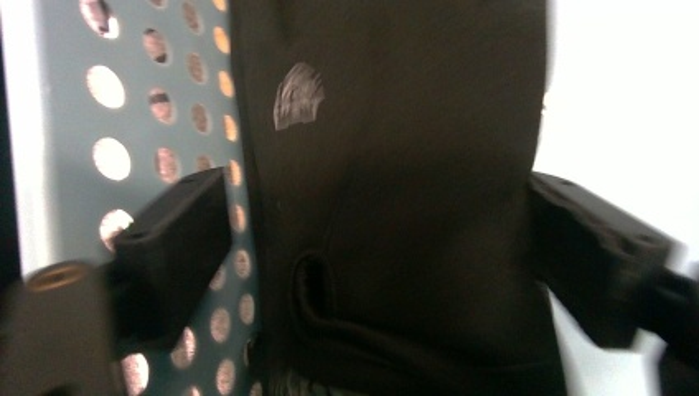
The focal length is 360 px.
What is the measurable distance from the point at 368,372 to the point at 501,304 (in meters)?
0.050

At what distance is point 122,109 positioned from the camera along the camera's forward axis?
0.080 metres

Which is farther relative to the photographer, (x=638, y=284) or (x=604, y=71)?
(x=604, y=71)

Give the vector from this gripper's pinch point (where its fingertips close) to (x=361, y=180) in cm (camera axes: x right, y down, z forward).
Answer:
(-0.1, -0.1, 1.4)

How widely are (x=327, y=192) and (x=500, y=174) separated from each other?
5.6 centimetres

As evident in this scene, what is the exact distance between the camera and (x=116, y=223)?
0.069m

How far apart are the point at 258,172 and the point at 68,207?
0.062 m

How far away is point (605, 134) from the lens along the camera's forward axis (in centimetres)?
11.3

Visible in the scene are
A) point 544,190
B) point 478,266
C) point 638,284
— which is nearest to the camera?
point 638,284

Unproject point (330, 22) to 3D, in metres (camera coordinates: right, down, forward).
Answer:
(-0.007, -0.061, 0.123)

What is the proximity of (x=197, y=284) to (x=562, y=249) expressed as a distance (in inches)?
3.31

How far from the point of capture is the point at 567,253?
8.2 centimetres

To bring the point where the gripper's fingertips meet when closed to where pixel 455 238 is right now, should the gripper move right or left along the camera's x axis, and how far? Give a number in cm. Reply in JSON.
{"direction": "right", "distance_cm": 3.0}

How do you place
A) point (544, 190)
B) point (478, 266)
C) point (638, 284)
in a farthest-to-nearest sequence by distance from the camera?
1. point (478, 266)
2. point (544, 190)
3. point (638, 284)

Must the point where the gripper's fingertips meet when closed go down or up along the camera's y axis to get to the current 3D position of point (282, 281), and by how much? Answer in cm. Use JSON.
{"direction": "down", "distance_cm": 3.3}

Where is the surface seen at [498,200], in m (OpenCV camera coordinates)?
(0.046, 0.001, 0.110)

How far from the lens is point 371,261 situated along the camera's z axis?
12.4 centimetres

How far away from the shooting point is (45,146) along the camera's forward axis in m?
0.064

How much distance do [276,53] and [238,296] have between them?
0.268 feet

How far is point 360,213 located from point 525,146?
0.056 meters

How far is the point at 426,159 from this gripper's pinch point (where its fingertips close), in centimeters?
2.4

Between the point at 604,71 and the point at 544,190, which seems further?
the point at 604,71

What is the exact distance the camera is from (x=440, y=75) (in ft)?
0.378

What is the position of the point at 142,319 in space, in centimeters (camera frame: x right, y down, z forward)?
(-3.9, 2.3, 6.6)

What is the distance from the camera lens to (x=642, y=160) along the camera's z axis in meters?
0.112

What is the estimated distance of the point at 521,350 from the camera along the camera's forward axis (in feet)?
0.358
